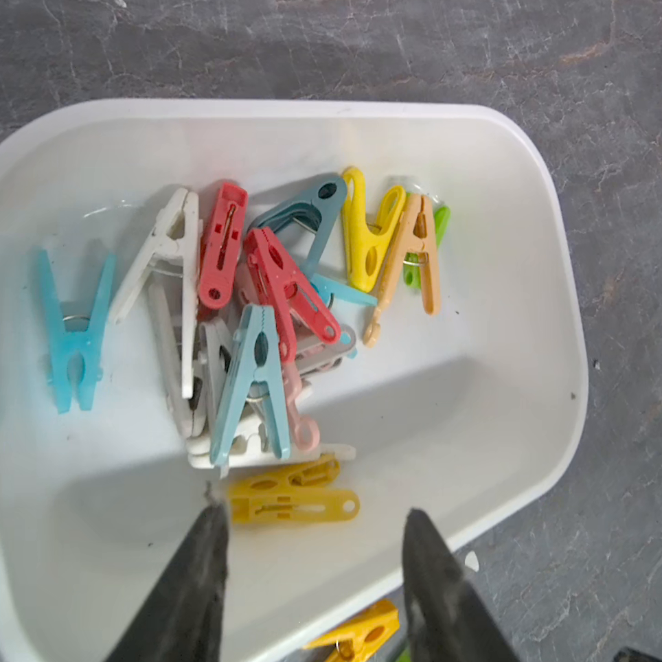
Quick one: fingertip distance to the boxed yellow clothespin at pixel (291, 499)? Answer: About 104 mm from the boxed yellow clothespin at pixel (291, 499).
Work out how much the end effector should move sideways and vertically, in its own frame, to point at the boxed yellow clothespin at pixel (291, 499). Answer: In the gripper's frame, pointing the fingers straight at the boxed yellow clothespin at pixel (291, 499) calls for a shift of 8 mm to the left and 79 mm down.
